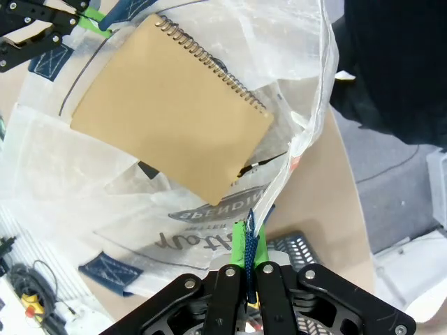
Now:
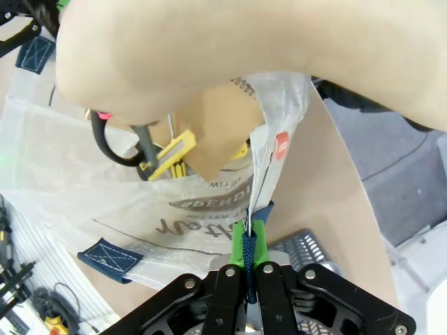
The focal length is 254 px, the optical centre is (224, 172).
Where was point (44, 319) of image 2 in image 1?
[20, 297]
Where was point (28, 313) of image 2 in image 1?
[4, 288]
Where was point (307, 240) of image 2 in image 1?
[299, 243]
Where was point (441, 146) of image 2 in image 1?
[430, 162]
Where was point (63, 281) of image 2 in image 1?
[42, 259]
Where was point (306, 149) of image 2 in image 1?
[308, 152]
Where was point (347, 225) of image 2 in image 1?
[338, 231]
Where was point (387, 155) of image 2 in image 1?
[376, 164]
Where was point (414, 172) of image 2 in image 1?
[400, 184]
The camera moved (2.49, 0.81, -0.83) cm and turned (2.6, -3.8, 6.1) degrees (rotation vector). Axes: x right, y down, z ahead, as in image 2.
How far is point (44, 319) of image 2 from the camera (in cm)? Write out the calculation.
Match in image 1: (20, 297)
Lens distortion: too large to triangulate
Depth by eye ≈ 67.4 cm
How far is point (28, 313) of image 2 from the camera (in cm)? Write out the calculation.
Match in image 1: (4, 288)
Lens distortion: too large to triangulate
Depth by eye ≈ 68.6 cm
